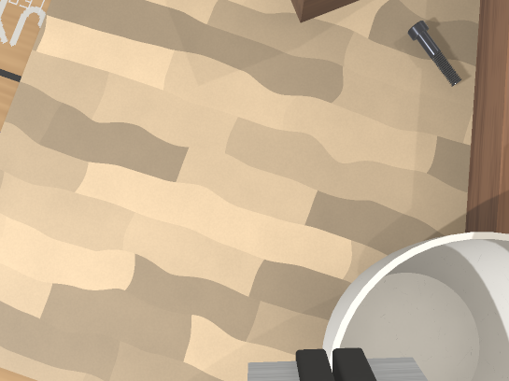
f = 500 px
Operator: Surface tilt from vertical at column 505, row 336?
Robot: 14°.
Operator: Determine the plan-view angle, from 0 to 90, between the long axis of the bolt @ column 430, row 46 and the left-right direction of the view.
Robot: 56°.
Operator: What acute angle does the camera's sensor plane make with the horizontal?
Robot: 7°.
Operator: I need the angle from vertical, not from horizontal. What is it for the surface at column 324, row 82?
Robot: 90°.
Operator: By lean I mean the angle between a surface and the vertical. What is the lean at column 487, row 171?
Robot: 0°.
